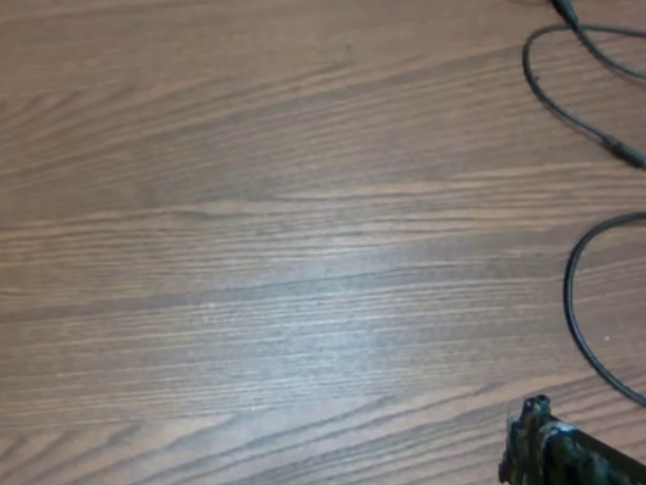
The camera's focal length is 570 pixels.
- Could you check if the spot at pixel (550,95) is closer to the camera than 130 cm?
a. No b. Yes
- b
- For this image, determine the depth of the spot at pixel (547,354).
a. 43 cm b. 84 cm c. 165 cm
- a
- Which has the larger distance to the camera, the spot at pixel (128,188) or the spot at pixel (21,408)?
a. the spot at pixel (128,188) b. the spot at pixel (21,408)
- a
